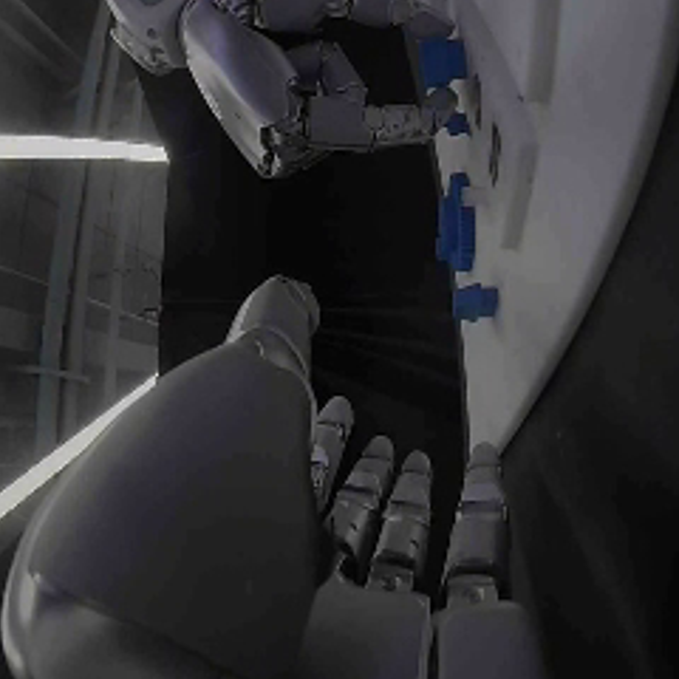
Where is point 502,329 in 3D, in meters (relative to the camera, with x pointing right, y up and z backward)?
(0.077, 0.003, -0.181)

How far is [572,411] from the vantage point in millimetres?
116

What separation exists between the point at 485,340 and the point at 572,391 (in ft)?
0.326

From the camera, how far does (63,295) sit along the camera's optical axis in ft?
6.633

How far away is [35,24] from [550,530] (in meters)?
3.527

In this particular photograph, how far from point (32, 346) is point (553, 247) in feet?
8.453

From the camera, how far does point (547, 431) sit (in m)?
0.138

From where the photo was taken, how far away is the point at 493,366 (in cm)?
19.8

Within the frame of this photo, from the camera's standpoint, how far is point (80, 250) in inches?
82.95

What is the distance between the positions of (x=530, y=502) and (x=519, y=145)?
0.109 m

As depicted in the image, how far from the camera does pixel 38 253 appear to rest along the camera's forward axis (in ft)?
6.489

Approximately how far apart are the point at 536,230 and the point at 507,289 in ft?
0.140

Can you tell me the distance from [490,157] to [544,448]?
91mm

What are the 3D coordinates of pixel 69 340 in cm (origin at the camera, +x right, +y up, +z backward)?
(-169.3, -1.5, -205.8)

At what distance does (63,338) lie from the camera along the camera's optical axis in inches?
80.80

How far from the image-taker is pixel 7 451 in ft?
5.628

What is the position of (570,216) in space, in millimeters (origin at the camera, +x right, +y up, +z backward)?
(65, 26, -100)

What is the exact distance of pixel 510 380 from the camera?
167 millimetres
